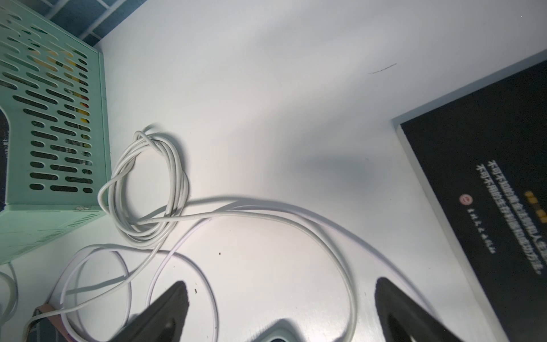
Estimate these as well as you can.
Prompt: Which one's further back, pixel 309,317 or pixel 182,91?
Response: pixel 182,91

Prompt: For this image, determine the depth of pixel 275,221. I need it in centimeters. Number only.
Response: 18.3

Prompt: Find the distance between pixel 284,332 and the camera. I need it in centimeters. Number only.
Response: 16.4

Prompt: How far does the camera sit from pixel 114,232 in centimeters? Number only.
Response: 26.4

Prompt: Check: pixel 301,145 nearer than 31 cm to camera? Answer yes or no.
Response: yes

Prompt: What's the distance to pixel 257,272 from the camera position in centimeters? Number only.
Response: 18.3

